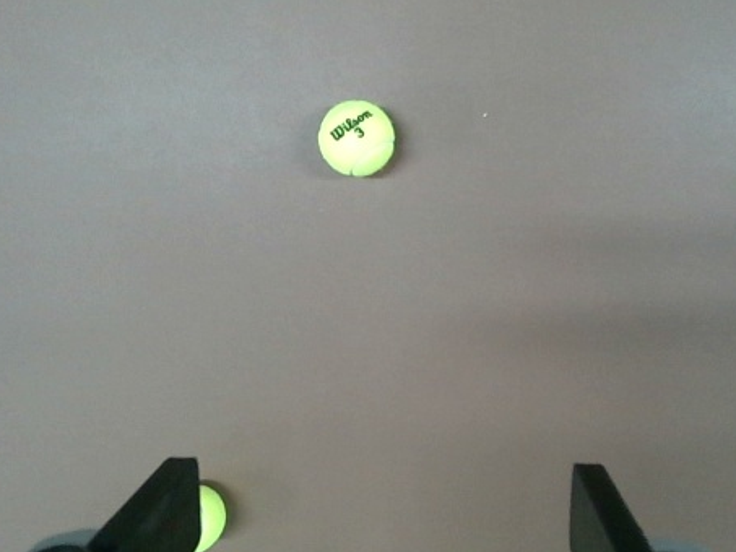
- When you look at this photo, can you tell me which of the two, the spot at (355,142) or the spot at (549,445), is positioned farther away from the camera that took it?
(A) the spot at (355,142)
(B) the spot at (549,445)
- B
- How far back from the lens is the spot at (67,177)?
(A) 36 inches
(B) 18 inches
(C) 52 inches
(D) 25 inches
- D
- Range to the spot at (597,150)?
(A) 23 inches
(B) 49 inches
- A
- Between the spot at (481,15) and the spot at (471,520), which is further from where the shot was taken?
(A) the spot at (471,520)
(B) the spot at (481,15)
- A
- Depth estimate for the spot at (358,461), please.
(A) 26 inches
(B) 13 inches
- A
